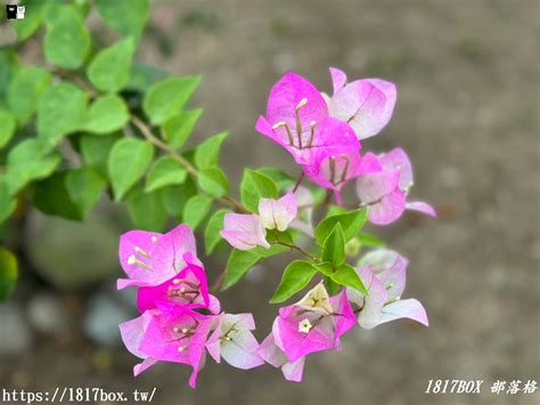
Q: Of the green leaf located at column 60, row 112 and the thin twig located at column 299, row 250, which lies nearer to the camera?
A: The thin twig
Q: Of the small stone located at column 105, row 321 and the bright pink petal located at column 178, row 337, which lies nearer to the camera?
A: The bright pink petal
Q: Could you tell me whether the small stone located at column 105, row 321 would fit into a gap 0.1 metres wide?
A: Yep
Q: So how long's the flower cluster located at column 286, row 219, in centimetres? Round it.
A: Approx. 17 centimetres
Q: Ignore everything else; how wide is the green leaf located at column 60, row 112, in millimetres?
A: Approx. 27 millimetres
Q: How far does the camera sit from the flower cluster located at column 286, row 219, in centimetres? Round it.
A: Approx. 48 centimetres
